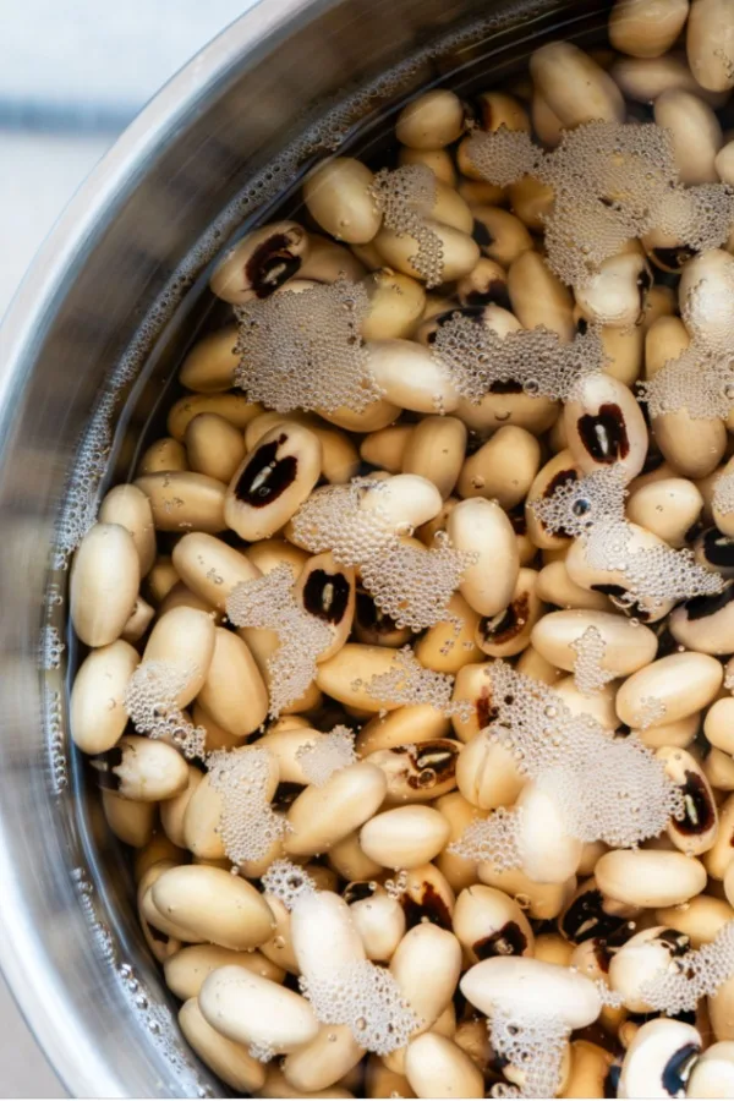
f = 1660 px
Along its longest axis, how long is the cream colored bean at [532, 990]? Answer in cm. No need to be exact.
1 cm
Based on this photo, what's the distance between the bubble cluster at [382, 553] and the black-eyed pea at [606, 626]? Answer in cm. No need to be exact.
2 cm
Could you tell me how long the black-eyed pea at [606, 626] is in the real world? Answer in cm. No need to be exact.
1 cm
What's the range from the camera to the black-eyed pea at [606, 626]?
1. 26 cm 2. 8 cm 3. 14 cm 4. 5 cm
3.
